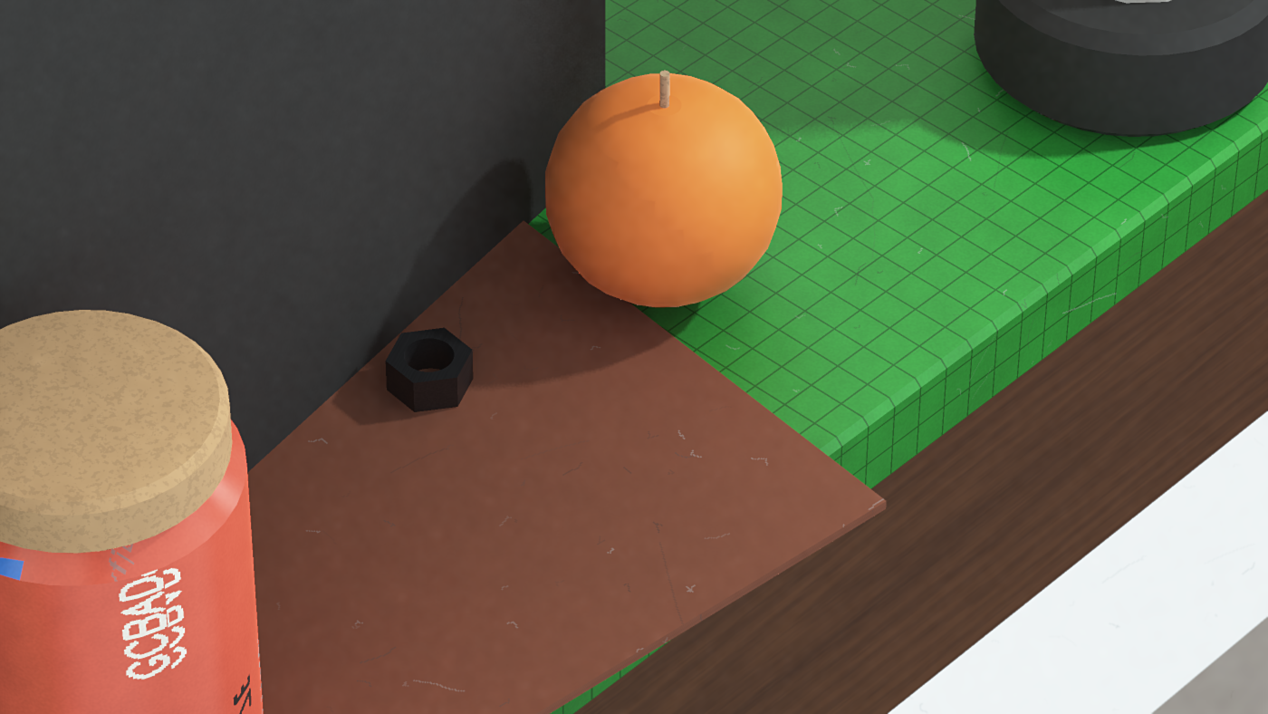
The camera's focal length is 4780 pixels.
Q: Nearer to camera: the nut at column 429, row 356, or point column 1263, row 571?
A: Of the nut at column 429, row 356 and point column 1263, row 571, nearest the camera position is point column 1263, row 571.
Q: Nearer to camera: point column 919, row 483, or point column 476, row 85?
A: Of point column 919, row 483 and point column 476, row 85, nearest the camera position is point column 476, row 85.
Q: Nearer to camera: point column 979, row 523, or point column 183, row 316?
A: Of point column 979, row 523 and point column 183, row 316, nearest the camera position is point column 183, row 316.
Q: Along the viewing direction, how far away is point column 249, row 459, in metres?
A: Point column 249, row 459 is at a depth of 1.18 m.
